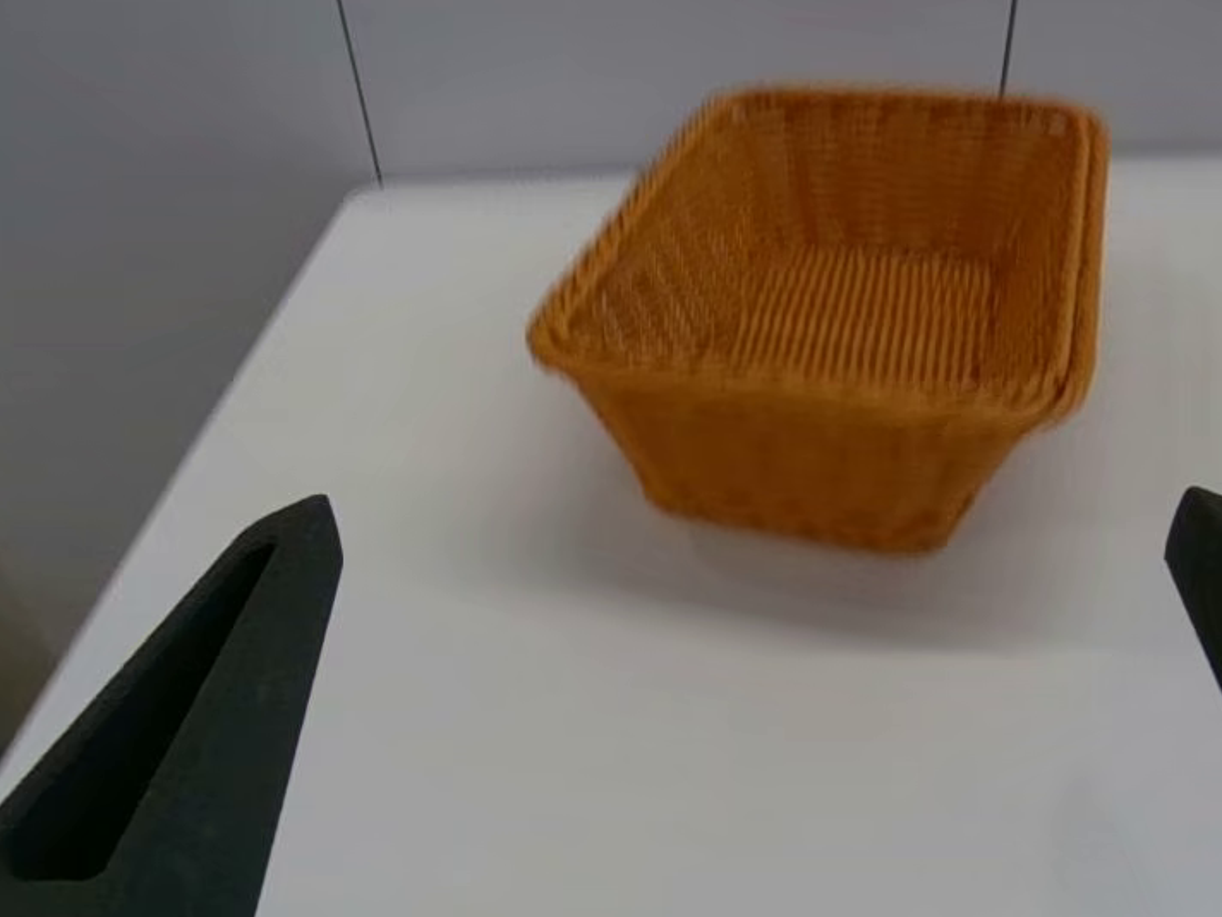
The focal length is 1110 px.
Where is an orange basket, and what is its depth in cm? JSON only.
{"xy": [838, 309], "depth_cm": 56.5}
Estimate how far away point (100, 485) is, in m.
0.907
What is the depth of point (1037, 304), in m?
0.447
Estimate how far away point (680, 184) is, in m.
0.505
